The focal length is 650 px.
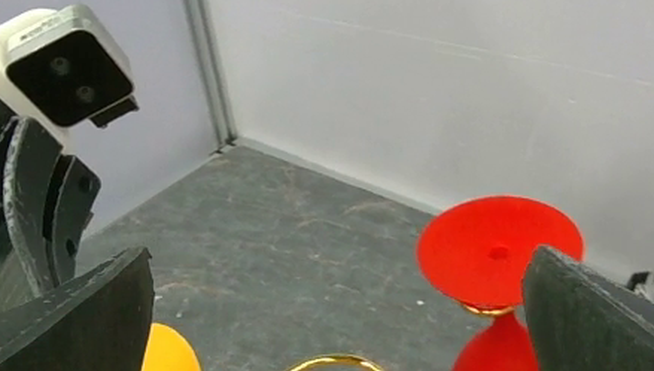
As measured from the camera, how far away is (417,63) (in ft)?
2.657

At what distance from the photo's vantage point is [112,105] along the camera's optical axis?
301 mm

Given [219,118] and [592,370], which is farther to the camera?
[219,118]

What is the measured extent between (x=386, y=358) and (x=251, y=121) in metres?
0.545

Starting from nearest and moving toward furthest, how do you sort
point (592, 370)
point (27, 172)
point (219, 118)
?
point (592, 370) < point (27, 172) < point (219, 118)

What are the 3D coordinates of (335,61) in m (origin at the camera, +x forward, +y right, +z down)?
(0.901, 0.013, -0.173)

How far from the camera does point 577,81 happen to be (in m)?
0.683

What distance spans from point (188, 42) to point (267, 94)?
0.508 feet

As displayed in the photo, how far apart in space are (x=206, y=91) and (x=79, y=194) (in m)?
0.847

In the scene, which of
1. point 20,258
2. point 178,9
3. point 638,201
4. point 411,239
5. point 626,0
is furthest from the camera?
point 178,9

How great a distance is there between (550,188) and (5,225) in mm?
657

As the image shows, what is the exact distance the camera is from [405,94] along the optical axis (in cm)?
84.8

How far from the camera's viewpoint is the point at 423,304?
741mm

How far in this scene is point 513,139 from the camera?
2.532 ft

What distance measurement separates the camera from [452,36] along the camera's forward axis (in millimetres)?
757

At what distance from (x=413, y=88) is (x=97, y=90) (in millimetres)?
589

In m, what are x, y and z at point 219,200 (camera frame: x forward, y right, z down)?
(0.967, -0.159, 0.022)

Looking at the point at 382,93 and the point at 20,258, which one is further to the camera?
the point at 382,93

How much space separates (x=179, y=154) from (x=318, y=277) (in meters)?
0.422

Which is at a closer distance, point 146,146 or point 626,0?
point 626,0

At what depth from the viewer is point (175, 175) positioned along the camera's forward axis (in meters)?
1.043

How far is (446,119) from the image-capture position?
0.826 m

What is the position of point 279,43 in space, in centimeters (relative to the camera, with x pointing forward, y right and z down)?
(96.1, -7.0, -21.1)
